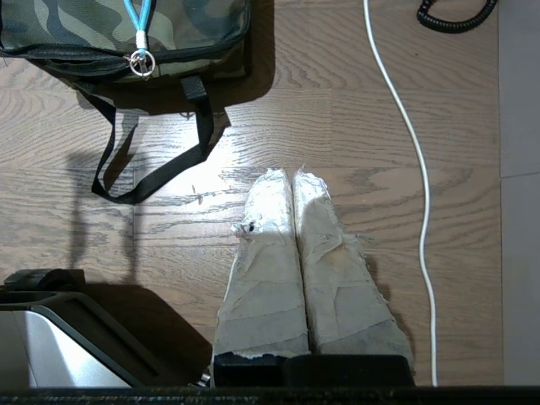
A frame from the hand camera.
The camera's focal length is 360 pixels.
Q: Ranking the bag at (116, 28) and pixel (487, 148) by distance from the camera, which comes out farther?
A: Pixel (487, 148).
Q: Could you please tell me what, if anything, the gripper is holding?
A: The gripper isn't holding anything.
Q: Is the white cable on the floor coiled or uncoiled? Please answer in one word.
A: Uncoiled
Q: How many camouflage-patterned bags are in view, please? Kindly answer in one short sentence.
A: There is one camouflage-patterned bag in view.
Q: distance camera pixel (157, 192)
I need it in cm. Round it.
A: Around 59 centimetres.
